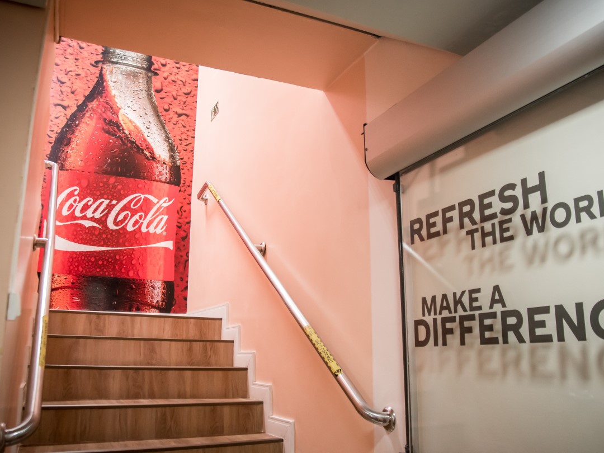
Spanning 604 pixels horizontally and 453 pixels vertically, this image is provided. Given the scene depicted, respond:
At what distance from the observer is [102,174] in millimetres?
4432

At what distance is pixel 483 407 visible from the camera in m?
1.51

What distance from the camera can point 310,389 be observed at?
8.07 ft

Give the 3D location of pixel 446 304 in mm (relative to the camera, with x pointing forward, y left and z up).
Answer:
(1682, -454, -245)

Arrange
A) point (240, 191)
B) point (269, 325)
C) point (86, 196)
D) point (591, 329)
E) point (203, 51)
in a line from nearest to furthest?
point (591, 329) < point (203, 51) < point (269, 325) < point (240, 191) < point (86, 196)

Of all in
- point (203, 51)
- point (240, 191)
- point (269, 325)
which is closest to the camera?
point (203, 51)

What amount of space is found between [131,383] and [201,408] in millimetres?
415

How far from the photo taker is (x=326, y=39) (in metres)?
2.14

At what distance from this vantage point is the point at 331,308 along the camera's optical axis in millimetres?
2362

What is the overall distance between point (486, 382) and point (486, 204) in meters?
0.51

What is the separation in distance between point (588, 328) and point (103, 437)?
6.78ft

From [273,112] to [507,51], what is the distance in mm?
1970

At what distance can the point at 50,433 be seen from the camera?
7.67 ft

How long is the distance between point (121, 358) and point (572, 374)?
2429 millimetres

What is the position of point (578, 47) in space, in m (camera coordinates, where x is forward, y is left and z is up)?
(1.22, -0.63, 0.41)

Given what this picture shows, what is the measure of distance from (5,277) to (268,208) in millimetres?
1920

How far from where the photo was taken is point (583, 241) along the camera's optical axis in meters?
1.28

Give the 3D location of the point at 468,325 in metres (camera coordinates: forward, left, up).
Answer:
(1.58, -0.49, -0.29)

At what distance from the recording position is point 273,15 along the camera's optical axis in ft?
6.36

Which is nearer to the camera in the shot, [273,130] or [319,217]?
[319,217]

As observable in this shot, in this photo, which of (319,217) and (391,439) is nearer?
(391,439)

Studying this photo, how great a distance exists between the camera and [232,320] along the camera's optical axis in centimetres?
354
